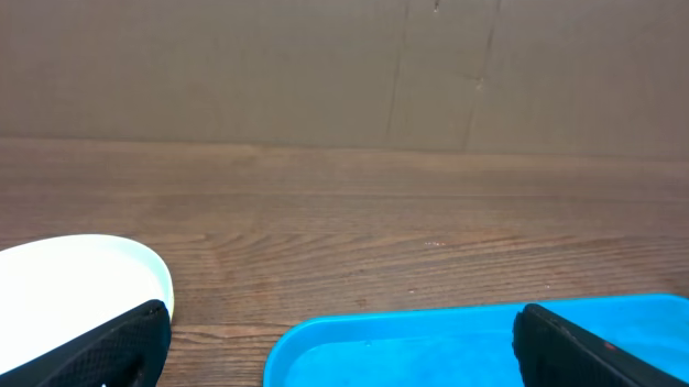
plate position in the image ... (67, 285)
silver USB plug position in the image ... Not in frame.
